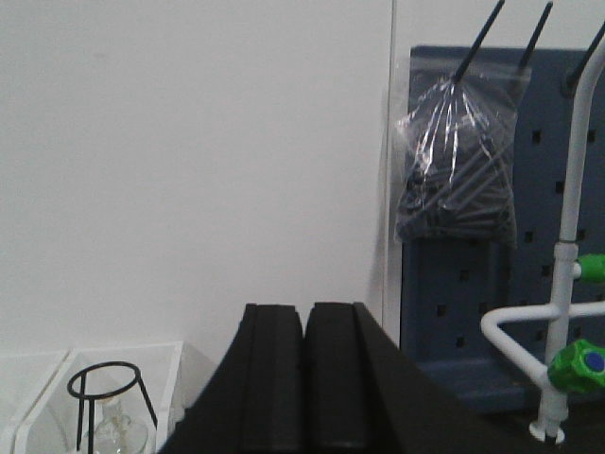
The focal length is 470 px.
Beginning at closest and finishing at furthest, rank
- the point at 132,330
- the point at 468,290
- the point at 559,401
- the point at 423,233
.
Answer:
the point at 559,401 < the point at 423,233 < the point at 132,330 < the point at 468,290

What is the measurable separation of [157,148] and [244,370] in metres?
0.618

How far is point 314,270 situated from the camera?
73.4cm

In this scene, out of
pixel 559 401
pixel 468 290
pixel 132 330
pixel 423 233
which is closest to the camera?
pixel 559 401

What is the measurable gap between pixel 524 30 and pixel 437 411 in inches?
30.59

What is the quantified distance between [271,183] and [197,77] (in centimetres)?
18.3

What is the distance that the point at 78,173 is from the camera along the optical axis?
2.134ft

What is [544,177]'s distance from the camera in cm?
73.9

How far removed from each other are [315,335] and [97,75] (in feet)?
2.084

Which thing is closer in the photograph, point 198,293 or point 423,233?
point 423,233

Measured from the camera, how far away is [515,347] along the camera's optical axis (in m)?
0.527

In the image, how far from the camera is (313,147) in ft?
2.298

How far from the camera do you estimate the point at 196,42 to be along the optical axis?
64.7 centimetres

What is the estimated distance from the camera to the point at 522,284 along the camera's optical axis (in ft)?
2.510

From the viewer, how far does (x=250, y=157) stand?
687 mm

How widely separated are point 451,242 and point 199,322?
1.332 feet

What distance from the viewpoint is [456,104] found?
0.674m

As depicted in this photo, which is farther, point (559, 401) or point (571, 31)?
point (571, 31)

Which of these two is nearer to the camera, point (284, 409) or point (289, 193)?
point (284, 409)

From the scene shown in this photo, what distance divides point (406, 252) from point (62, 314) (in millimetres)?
517

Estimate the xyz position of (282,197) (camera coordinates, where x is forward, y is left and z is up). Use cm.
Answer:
(70.5, 3.1, 2.2)

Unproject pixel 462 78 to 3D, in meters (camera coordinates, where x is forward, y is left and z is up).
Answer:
(0.675, -0.228, 0.190)

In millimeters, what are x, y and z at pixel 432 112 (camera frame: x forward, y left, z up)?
(673, -185, 143)
